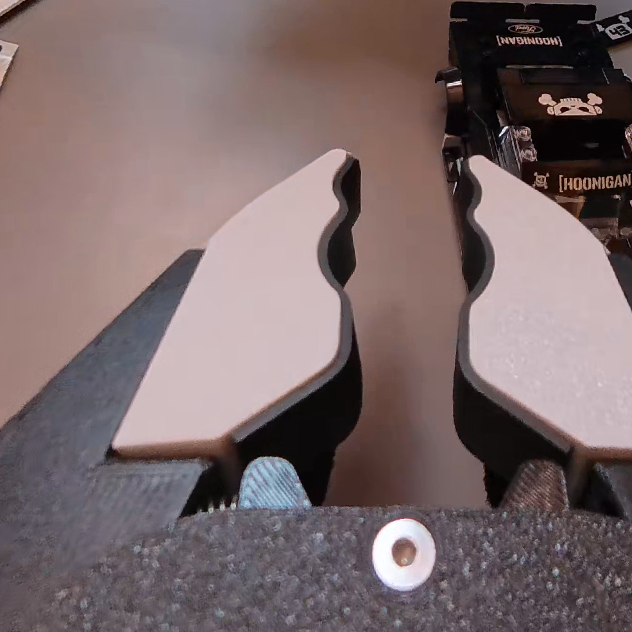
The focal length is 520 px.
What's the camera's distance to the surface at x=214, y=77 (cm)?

roughly 21.1 cm

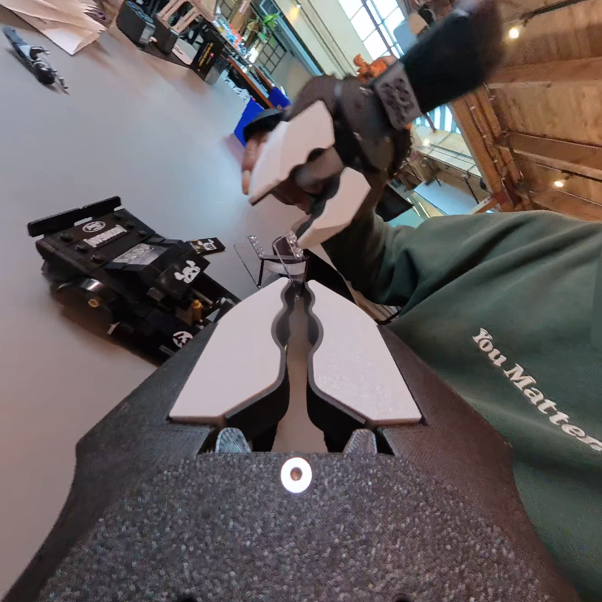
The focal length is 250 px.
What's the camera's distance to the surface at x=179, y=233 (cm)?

roughly 24.1 cm

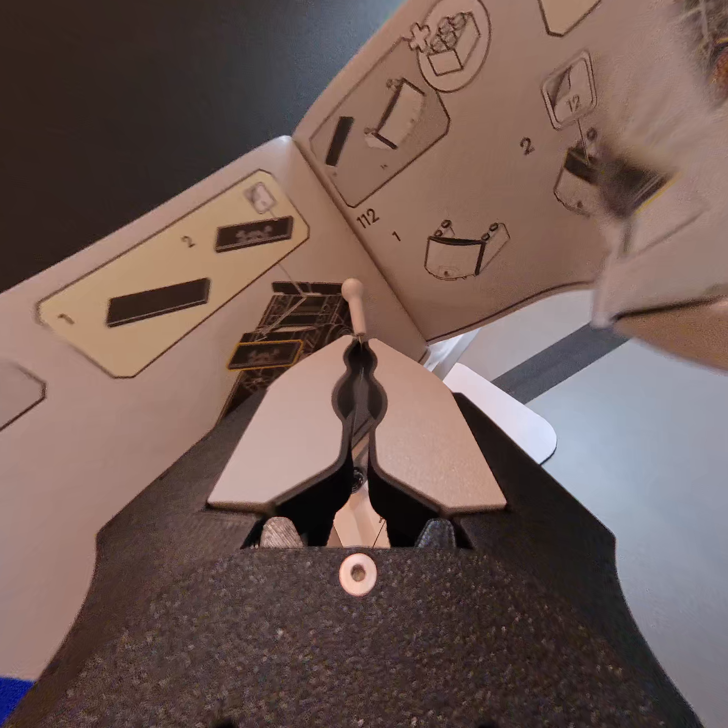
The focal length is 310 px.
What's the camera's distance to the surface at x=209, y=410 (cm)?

roughly 11.0 cm

